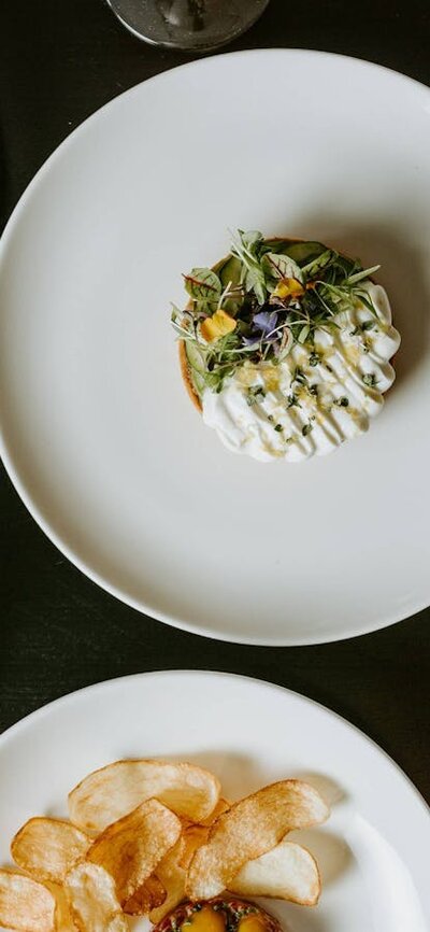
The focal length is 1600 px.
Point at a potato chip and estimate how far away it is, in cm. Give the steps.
Position in the image: (140, 788)
Edges: (69, 800), (218, 784)
Size in pixels = √((218 - 69)² + (800 - 784)²) = 150 px
Real size ≈ 6.7 cm
Depth = focal length × real size / size in pixels = 1600 × 6.7 / 150 = 71.5 cm
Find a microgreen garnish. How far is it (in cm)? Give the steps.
Position in the image: (267, 308)
Edges: (181, 338), (376, 267)
Size in pixels = √((376 - 181)² + (338 - 267)²) = 208 px
Real size ≈ 8.7 cm
Depth = focal length × real size / size in pixels = 1600 × 8.7 / 208 = 66.9 cm
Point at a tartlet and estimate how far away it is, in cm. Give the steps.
Position in the image: (286, 347)
Edges: (234, 237), (335, 448)
Size in pixels = √((335 - 234)² + (448 - 237)²) = 234 px
Real size ≈ 9.9 cm
Depth = focal length × real size / size in pixels = 1600 × 9.9 / 234 = 67.7 cm
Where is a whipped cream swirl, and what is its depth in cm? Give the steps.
Position in the image: (310, 390)
Edges: (226, 443), (398, 334)
Size in pixels = √((398 - 226)² + (443 - 334)²) = 204 px
Real size ≈ 8.6 cm
Depth = focal length × real size / size in pixels = 1600 × 8.6 / 204 = 67.5 cm
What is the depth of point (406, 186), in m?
0.706
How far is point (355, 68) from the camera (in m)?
0.698
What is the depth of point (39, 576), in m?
0.728
